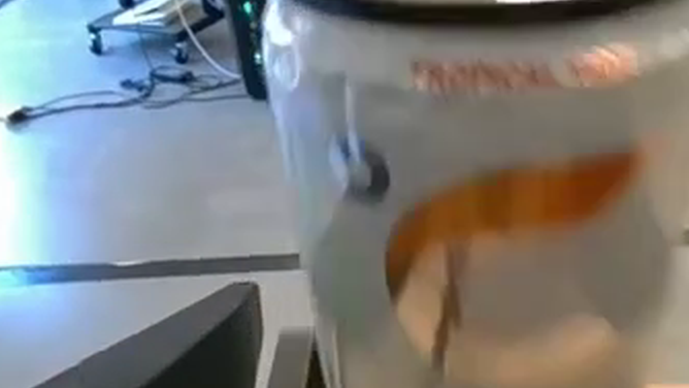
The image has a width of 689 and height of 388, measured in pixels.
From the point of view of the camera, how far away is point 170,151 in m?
2.556

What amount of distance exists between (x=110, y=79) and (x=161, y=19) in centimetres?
41.0

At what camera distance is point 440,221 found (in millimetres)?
103

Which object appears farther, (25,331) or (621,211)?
(25,331)

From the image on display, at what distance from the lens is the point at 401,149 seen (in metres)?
0.100

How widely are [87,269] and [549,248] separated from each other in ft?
6.742

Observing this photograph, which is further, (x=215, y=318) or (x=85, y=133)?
(x=85, y=133)

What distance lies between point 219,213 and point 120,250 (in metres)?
0.304

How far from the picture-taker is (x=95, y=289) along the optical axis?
1926 mm

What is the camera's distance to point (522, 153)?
0.316ft

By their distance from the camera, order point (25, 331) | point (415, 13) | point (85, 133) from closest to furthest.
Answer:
1. point (415, 13)
2. point (25, 331)
3. point (85, 133)

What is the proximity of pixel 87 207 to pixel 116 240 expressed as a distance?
252mm

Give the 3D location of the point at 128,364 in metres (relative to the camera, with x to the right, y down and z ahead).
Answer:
(-0.025, 0.020, 0.081)

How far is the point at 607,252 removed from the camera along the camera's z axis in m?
0.106

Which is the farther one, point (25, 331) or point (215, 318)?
point (25, 331)

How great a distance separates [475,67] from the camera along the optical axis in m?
0.093

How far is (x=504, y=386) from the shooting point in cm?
11.6

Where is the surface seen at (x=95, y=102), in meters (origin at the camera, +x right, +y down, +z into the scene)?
(-1.037, -0.388, 2.989)

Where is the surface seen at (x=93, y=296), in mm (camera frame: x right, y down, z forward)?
(-667, 276, 1901)

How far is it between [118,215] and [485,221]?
2.248m

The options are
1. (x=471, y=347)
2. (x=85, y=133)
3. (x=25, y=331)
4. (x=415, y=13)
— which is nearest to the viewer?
(x=415, y=13)

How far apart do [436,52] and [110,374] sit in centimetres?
5.8

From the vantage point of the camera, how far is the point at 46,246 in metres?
2.133
